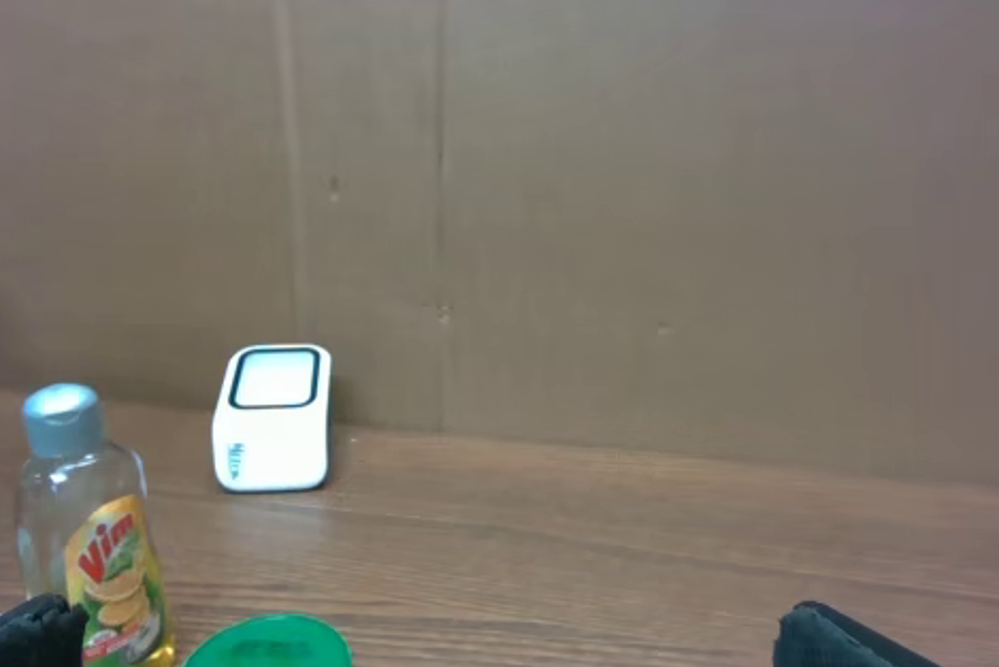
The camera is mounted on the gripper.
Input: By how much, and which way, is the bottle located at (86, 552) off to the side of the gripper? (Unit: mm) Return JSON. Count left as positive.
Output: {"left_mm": 167}
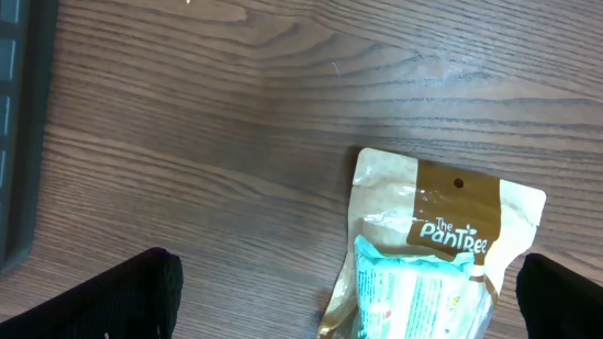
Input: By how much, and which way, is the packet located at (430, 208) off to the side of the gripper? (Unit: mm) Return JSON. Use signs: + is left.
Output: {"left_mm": -59}
